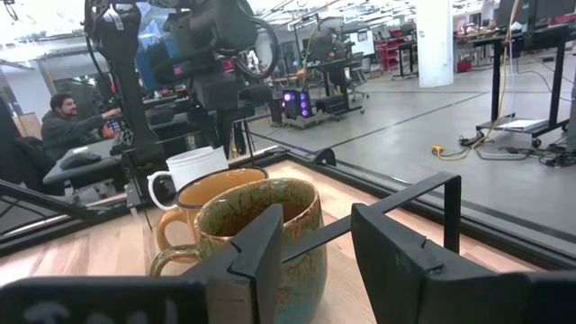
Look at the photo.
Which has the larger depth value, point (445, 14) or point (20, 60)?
point (445, 14)
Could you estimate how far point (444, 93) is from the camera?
5.15 m
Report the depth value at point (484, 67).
6.19 m
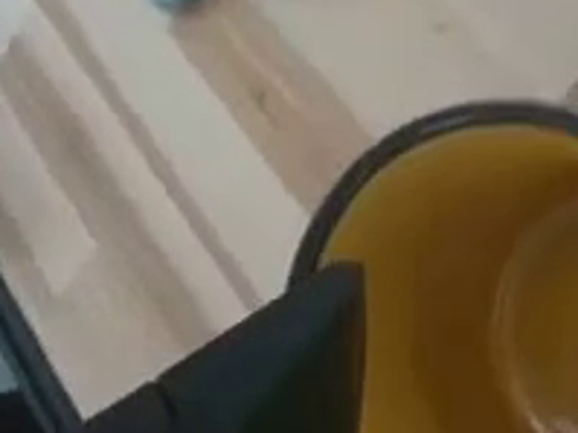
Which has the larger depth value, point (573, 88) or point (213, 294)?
point (213, 294)
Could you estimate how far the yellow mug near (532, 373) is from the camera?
0.28 m
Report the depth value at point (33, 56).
0.46 m
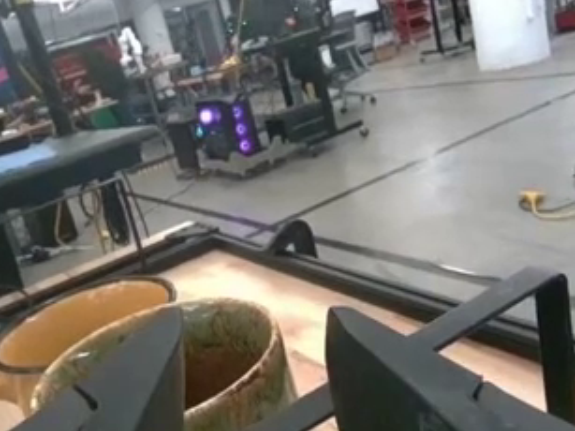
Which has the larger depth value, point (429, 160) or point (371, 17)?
point (371, 17)
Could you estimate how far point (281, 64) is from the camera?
5.12 m
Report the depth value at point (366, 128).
5.43 m
